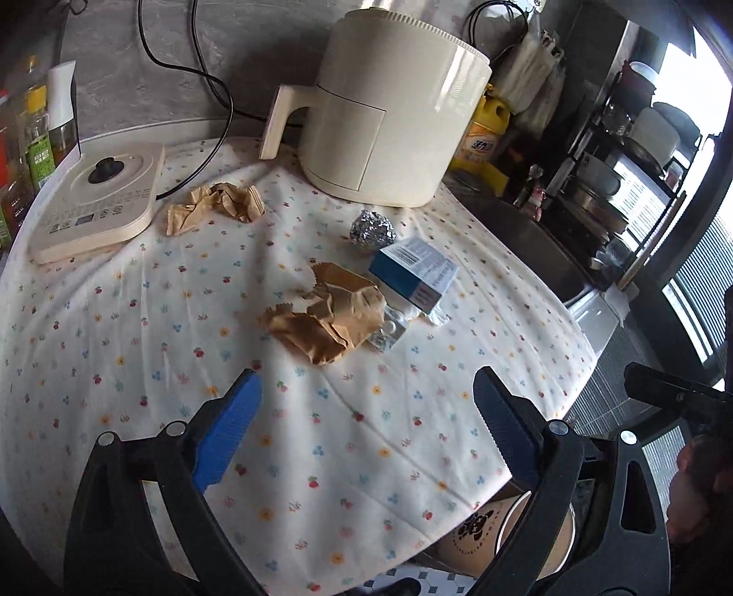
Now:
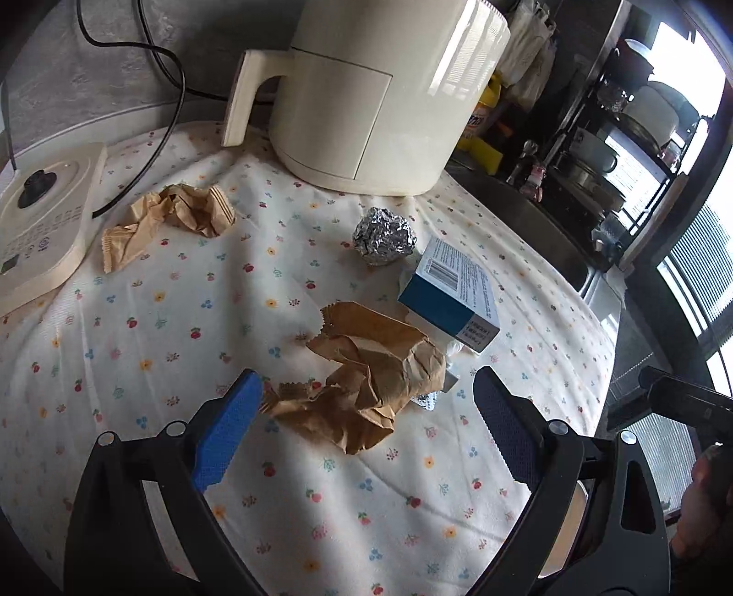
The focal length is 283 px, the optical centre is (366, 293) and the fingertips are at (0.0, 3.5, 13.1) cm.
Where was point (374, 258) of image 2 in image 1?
[363, 247]
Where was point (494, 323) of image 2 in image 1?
[437, 290]
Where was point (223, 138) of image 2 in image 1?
[260, 152]
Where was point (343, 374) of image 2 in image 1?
[318, 305]
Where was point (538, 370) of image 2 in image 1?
[498, 351]
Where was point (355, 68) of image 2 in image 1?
[359, 105]
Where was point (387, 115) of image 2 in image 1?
[384, 142]
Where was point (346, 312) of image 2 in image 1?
[328, 270]
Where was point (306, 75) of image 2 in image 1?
[325, 108]
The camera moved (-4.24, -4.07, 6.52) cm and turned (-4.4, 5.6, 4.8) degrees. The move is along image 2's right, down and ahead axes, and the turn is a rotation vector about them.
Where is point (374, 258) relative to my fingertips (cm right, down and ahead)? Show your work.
In image 1: (363, 247)
Lens distortion: small
With the camera's turn undone = (363, 247) rotated by (4.4, -5.6, -4.8) degrees = (330, 226)
Shift in x = 330 − 374 = -44 px
Pixels from centre = 330 − 366 = -36 px
Depth = (focal length × move right − pixels from centre × move ahead) / shift = (283 × (-4.24) − (-36) × 6.52) / (-44) = (-1199.92 − (-234.72)) / (-44) = -965.2 / (-44) = 21.9 cm
Right of the camera = (x − centre x) × depth / focal length = (374 − 366) × 21.9 / 283 = 0.6 cm
Down from the camera = (y − centre y) × depth / focal length = (258 − 293) × 21.9 / 283 = -2.7 cm
From the fingertips = (right, down, depth) − fingertips = (0.6, -2.7, 21.9) − (0.0, 3.5, 13.1) = (0.6, -6.2, 8.8) cm
Between the fingers? no
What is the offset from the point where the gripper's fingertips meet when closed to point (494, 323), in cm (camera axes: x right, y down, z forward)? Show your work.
In image 1: (437, 290)
Lens distortion: too large to triangulate
Estimated depth ≈ 15.3 cm
Right of the camera ≈ 7.5 cm
Down from the camera ≈ 1.8 cm
From the fingertips = (right, down, depth) − fingertips = (7.5, 1.8, 15.3) − (0.0, 3.5, 13.1) = (7.5, -1.7, 2.2) cm
Between the fingers? no
